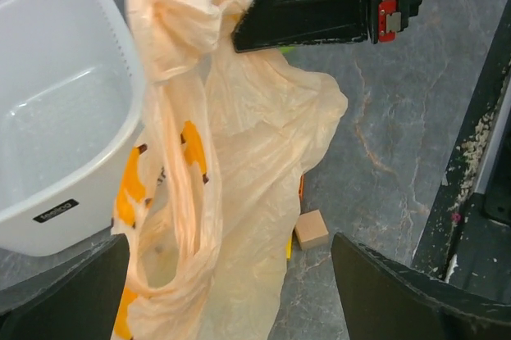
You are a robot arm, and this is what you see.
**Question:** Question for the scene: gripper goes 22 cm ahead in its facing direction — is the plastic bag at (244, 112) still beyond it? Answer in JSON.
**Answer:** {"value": false}

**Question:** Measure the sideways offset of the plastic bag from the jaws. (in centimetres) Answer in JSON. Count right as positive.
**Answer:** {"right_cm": 0.9}

